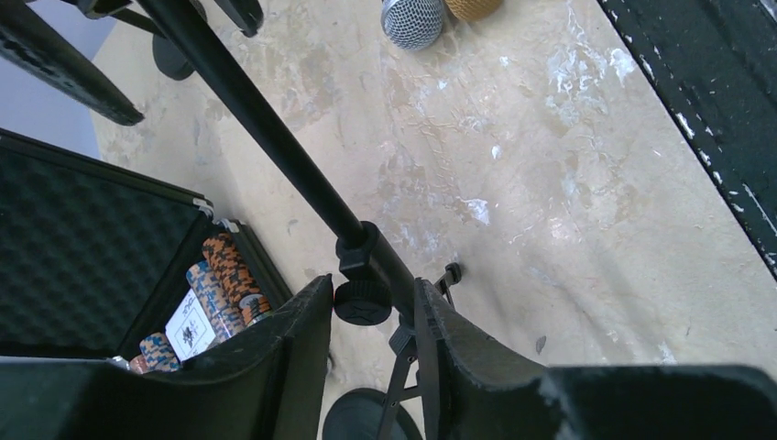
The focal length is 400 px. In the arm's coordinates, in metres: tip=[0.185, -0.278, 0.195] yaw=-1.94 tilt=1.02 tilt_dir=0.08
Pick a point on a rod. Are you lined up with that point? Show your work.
Rod: pixel (238, 91)
Going straight down, the gripper lands at: (373, 288)
Offset right in the image ≈ -0.007 m
Offset up in the image ≈ 0.060 m
Image right, in the arm's axes = (cos(yaw), sin(yaw)) = (cos(-1.94), sin(-1.94)) = (-0.361, -0.933)
Image up, in the arm's axes = (-sin(yaw), cos(yaw)) = (0.933, -0.361)
Move = offset right · image right + offset up · image up = -0.007 · (-0.361, -0.933) + 0.060 · (0.933, -0.361) = (0.059, -0.015) m
Target = tip + move = (0.185, -0.278) + (0.059, -0.015) = (0.244, -0.293) m
Distance to move = √(0.059² + (-0.015)²) = 0.061 m
Lined up (within 0.02 m)? 0.061 ≥ 0.02, so no
